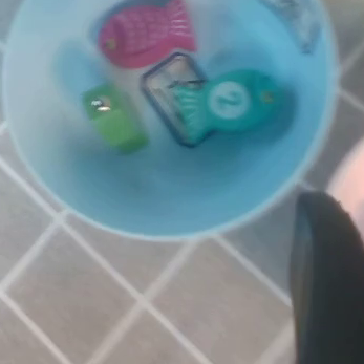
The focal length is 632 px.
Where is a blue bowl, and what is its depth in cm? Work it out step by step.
Position in the image: (36, 70)
Edges: (2, 77), (337, 77)
Span in pixels = 337 - 2 = 335 px
Real span ≈ 12.3 cm
Depth = focal length · real span / span in pixels = 632 · 12.3 / 335 = 23.2 cm
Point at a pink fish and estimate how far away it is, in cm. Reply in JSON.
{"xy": [145, 28], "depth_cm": 26.6}
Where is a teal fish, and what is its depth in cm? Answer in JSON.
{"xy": [229, 101], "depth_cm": 24.9}
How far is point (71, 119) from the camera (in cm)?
26.5
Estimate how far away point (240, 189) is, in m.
0.236
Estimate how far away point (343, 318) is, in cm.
7.2
